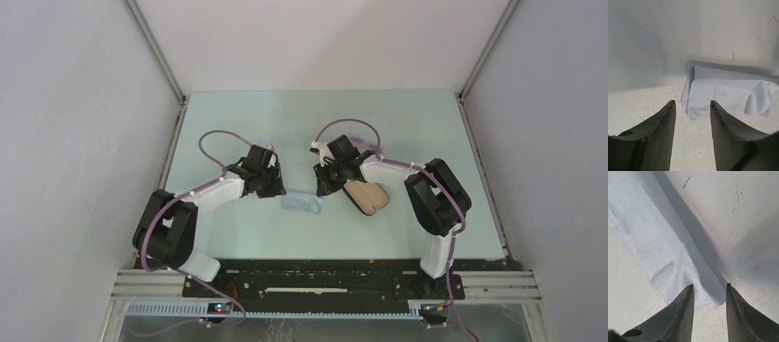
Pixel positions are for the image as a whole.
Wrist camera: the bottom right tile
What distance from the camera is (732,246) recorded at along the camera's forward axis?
156 mm

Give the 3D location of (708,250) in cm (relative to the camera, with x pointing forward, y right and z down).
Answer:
(16.6, 1.2, -0.4)

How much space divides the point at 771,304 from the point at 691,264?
6.7cm

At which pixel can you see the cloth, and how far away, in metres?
[648,241], 0.189 metres

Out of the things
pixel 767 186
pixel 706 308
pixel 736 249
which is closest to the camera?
pixel 767 186

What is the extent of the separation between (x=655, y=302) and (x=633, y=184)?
0.342 feet

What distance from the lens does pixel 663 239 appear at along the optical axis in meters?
0.182

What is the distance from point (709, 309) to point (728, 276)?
1.38 inches

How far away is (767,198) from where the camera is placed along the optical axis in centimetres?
13.7

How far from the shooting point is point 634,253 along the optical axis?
7.85 inches

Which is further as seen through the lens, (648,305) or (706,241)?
(648,305)

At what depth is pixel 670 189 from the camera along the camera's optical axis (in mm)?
167

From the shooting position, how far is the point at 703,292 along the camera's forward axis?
17.3 centimetres

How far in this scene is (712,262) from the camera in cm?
16.7

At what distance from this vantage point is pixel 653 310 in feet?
0.684

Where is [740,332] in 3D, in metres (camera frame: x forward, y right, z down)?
(0.076, 0.017, 0.028)

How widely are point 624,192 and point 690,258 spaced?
0.078 m

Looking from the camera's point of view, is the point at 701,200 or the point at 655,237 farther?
the point at 655,237
